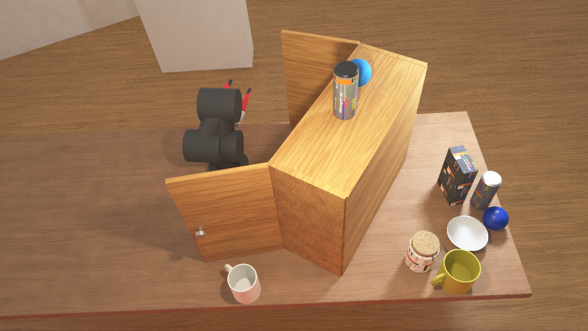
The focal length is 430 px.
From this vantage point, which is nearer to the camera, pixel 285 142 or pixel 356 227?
pixel 285 142

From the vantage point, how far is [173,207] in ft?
4.430

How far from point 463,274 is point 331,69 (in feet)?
2.210

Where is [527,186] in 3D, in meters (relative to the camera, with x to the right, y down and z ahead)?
(1.155, 0.102, 2.135)

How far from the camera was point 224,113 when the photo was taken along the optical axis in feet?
4.035

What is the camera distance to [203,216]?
3.406 feet

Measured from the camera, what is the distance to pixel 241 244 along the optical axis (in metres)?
1.179

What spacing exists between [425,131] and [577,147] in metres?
1.294

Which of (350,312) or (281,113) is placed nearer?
(350,312)

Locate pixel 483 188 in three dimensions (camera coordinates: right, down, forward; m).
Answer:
(0.524, 0.063, 1.197)

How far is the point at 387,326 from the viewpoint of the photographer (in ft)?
5.822

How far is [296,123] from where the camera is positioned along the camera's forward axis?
1500mm

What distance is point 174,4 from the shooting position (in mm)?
2432

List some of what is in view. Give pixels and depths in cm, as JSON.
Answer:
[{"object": "bowl", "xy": [467, 233], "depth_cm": 123.2}, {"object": "mug", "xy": [243, 282], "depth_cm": 118.5}, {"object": "jar", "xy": [422, 251], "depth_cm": 109.3}]

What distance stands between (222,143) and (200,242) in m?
0.302

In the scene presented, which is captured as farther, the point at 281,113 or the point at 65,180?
the point at 281,113

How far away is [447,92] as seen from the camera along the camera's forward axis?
2555 millimetres

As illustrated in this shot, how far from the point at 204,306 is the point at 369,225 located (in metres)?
0.515
